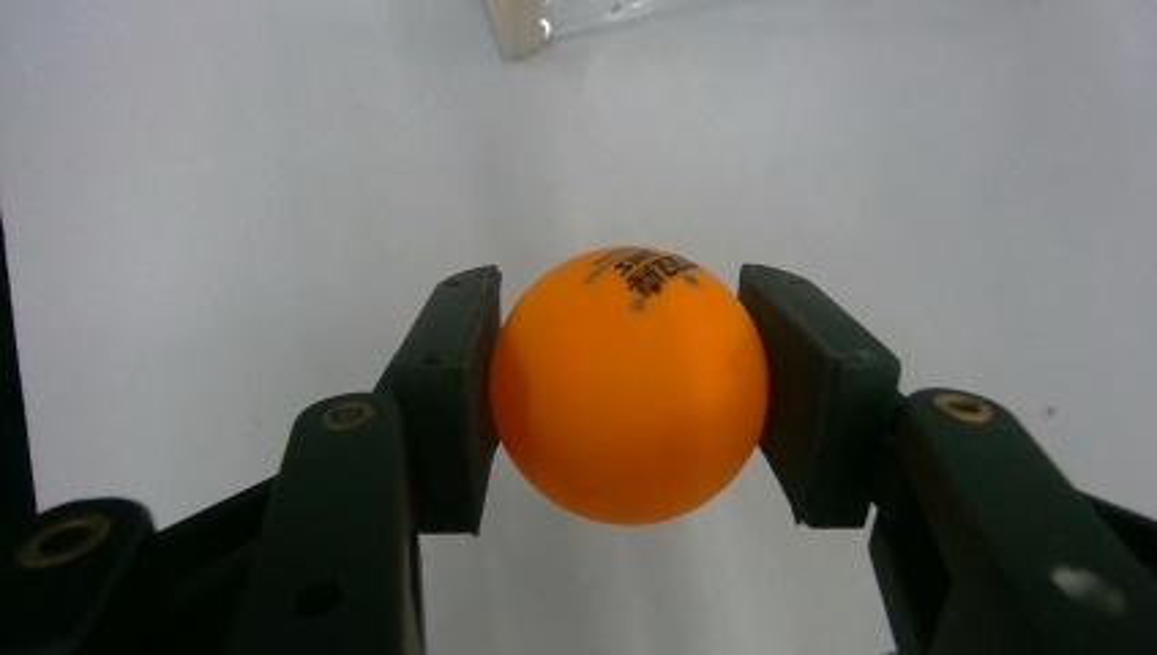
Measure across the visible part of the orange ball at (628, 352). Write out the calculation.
Physical span ≈ 4.1 cm
Edges: (628, 249), (628, 522)
Span in pixels = 522 - 249 = 273 px
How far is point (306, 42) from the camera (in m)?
0.181
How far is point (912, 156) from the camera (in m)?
0.168
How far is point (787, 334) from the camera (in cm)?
8.5
